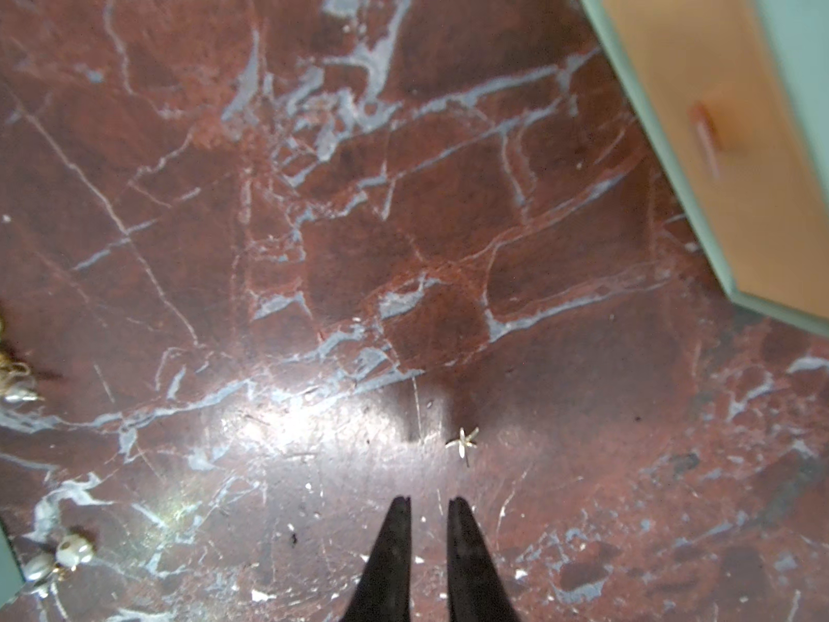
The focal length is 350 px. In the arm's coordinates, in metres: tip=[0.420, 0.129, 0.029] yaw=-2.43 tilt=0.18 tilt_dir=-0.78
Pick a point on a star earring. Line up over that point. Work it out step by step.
Star earring: pixel (462, 442)
Going straight down, the gripper lands at: (429, 461)
Error right in the image: about 0.010 m
Error up in the image: about 0.007 m
Image right, in the arm's axes = (cos(yaw), sin(yaw)) = (cos(-2.43), sin(-2.43)) = (-0.757, -0.653)
Image up, in the arm's axes = (-sin(yaw), cos(yaw)) = (0.653, -0.757)
Move = error right * image right + error up * image up = 0.010 * (-0.757, -0.653) + 0.007 * (0.653, -0.757) = (-0.003, -0.012) m
Target = tip + move = (0.420, 0.129) + (-0.003, -0.012) = (0.417, 0.117) m
Length of the move = sqrt((-0.003)^2 + (-0.012)^2) = 0.012 m
Lined up to begin with (within 0.02 m)? 0.012 < 0.02, so yes
